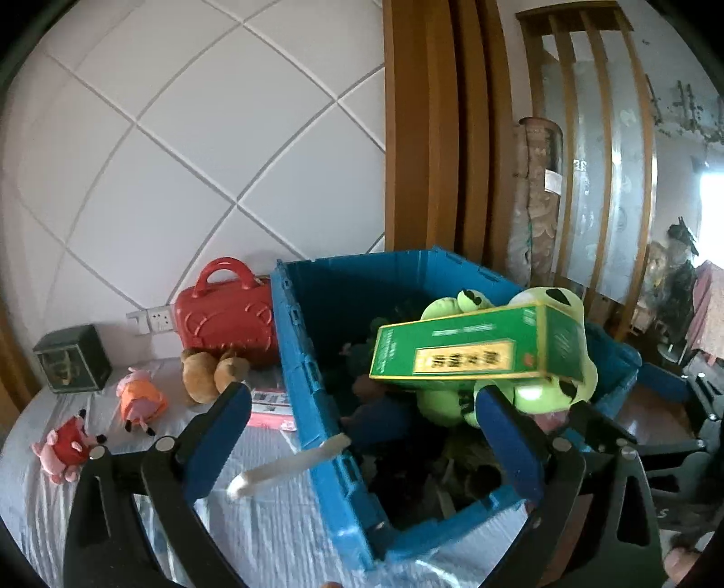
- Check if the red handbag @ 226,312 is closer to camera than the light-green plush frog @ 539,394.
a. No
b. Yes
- a
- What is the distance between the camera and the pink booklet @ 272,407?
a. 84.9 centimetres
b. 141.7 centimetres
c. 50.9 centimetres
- c
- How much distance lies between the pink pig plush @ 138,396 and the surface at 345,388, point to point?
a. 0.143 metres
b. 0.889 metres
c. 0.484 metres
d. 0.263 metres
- c
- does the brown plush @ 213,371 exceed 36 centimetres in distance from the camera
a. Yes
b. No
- a
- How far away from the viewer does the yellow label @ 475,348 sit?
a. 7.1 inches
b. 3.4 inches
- a
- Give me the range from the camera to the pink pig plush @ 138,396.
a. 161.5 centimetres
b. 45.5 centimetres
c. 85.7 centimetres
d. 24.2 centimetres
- b
